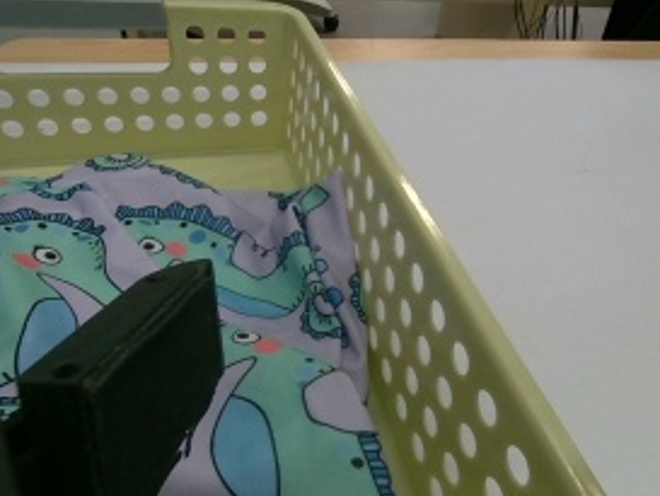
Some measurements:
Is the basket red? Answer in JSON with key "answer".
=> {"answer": "no"}
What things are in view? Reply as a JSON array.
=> ["light green plastic basket", "patterned fabric", "dark gripper part", "white surface"]
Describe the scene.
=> A light green plastic basket with rounded holes in its sides sits on a white surface. Inside it is a crumpled lavender fabric printed with teal cartoon creatures. A dark gripper part reaches in from the lower left.
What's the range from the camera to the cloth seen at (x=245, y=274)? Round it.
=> 22 cm.
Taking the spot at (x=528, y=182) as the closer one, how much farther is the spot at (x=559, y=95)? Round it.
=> 10 cm.
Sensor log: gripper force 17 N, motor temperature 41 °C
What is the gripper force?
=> The gripper force is 17 N.
